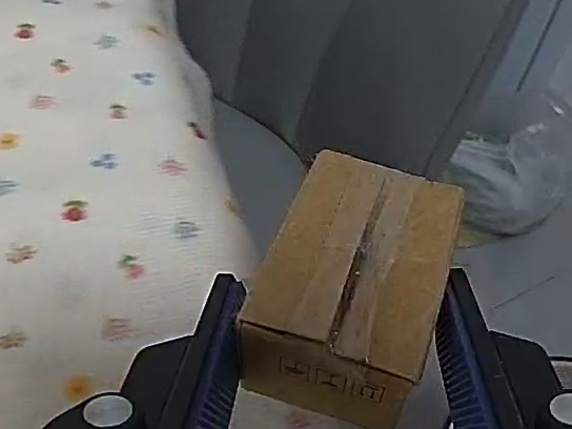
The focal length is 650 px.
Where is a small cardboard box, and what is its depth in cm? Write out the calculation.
Pixel: (345, 297)
Opposite edges: (262, 264), (436, 314)
Size in the image = √((436 - 262)² + (314 - 264)²) = 181 px
Physical size ≈ 3.1 cm
Depth = focal length · physical size / size in the image = 650 · 3.1 / 181 = 11.1 cm
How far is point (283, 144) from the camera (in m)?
0.609
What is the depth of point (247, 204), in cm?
55.0
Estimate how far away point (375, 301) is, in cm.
10.5
